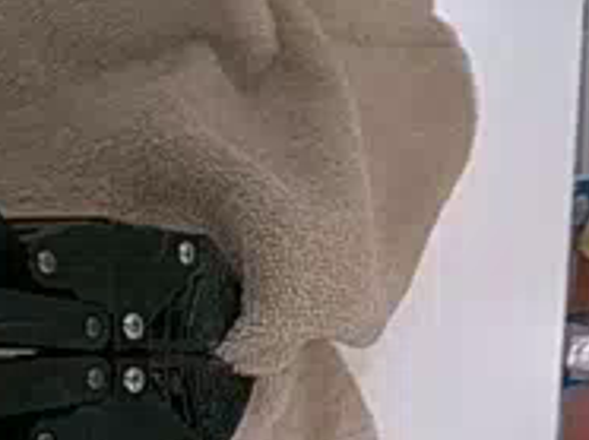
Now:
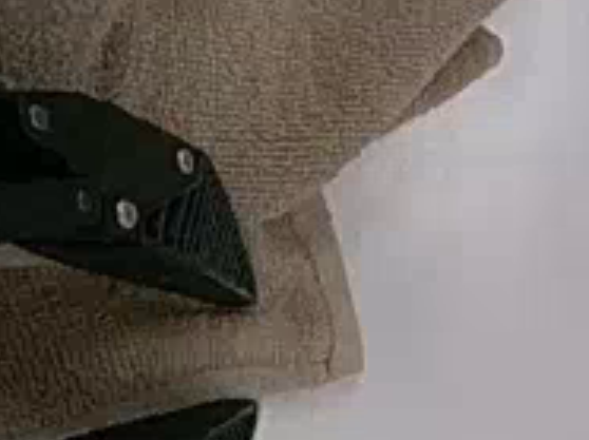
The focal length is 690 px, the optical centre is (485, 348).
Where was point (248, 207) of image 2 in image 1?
[278, 382]
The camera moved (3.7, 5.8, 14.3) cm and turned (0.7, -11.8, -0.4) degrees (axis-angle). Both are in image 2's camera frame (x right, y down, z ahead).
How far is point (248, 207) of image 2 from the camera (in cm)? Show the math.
In image 1: (278, 382)
Lens distortion: small
Corrected for the turn = (278, 382) rotated by (-0.7, 11.8, 0.4) degrees = (426, 388)
Shift in y = 388 - 207 = 181 px
Pixels from centre = 388 - 348 = 40 px
Depth = (focal length * move down - pixels from centre * move ahead) / shift = (690 * 5.8 - 40 * 14.3) / 181 = (4002 - 572) / 181 = 3430 / 181 = 19.0 cm
